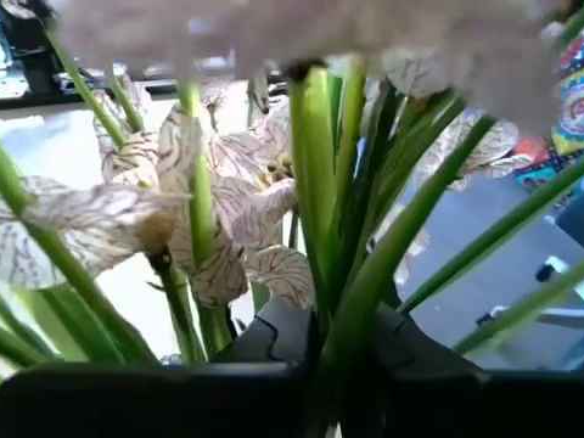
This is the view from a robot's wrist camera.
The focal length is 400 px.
The additional distance from the camera to pixel (391, 347), beyond pixel (259, 420), is 3.0 cm.
distance from pixel (499, 378) to pixel (464, 419) is roughly 0.6 cm
Between pixel (259, 420) and pixel (391, 347), the distance is 3.6 cm.
Between pixel (499, 378) and pixel (23, 33), the greater distance from the camera belongs to pixel (23, 33).
As far as I can tell, pixel (57, 93) is 68.1 cm from the camera.
Between pixel (57, 93) and pixel (23, 33), the distance is 10.2 cm.
The z-distance from the camera to pixel (464, 419) is 3.9 cm.
From the lens, pixel (265, 346) is about 6.5 cm away.
